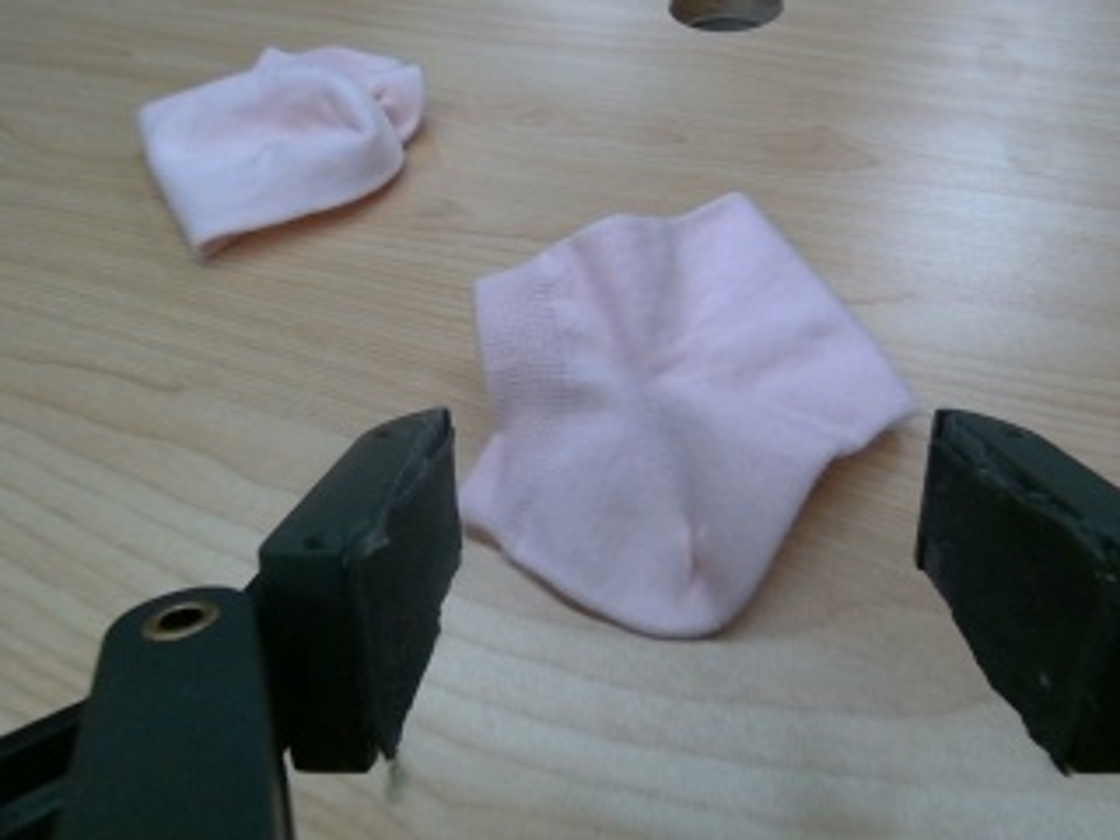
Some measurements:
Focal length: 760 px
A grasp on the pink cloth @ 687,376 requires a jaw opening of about 8.8 cm.
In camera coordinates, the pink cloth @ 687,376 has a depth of 17.4 cm.
